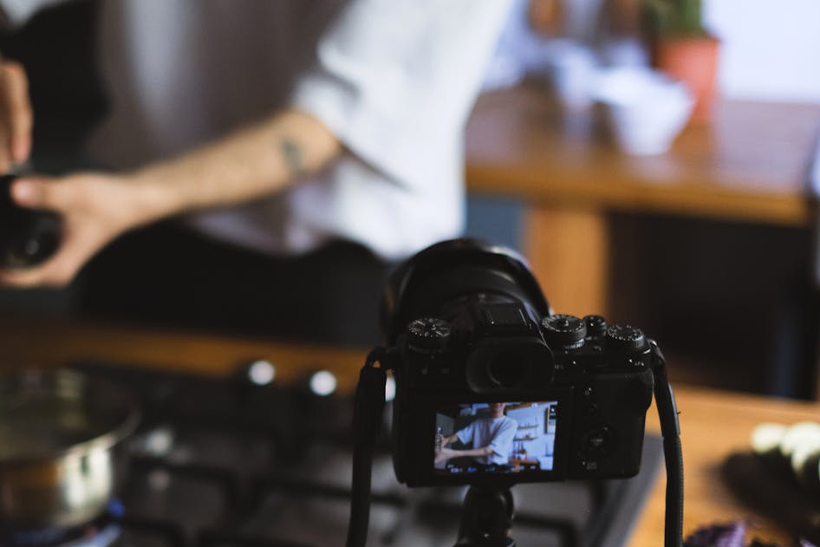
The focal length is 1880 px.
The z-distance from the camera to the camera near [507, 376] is 98cm.
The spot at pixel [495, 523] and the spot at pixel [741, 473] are 43cm apart.
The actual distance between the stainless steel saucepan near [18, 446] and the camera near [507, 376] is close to 51cm.
